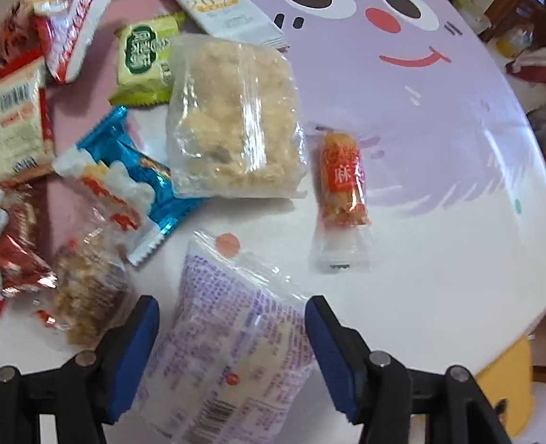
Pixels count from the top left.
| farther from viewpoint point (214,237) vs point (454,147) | Point (454,147) |
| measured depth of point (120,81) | 13.4 cm |
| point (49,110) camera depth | 14.0 cm |
